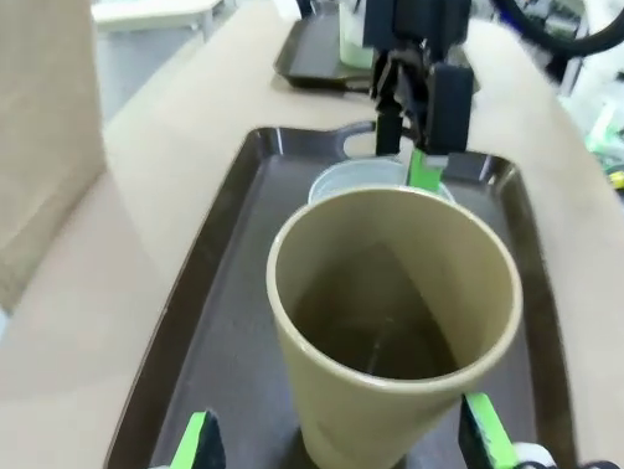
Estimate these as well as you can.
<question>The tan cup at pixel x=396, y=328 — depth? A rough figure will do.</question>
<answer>24 centimeters.</answer>
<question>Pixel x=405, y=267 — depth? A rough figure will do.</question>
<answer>20 centimeters.</answer>
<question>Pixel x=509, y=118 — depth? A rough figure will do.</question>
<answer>57 centimeters.</answer>
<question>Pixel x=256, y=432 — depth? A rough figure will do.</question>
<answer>26 centimeters.</answer>
